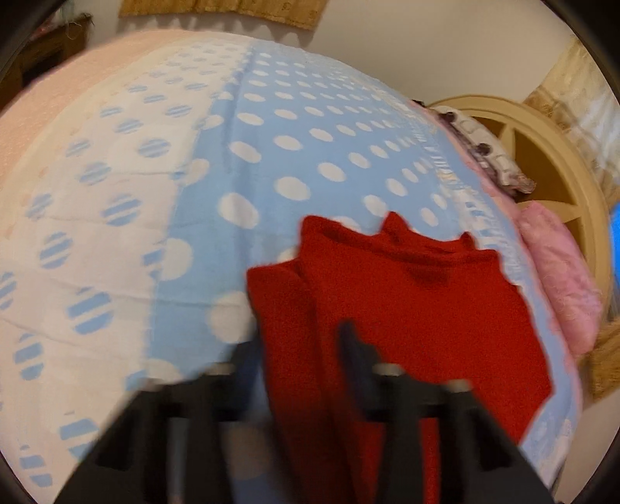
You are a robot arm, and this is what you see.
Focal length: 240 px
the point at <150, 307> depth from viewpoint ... 4.0 inches.
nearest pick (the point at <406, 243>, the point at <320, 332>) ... The point at <320, 332>.
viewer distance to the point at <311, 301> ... 4.8 inches.
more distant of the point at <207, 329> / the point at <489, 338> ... The point at <489, 338>.
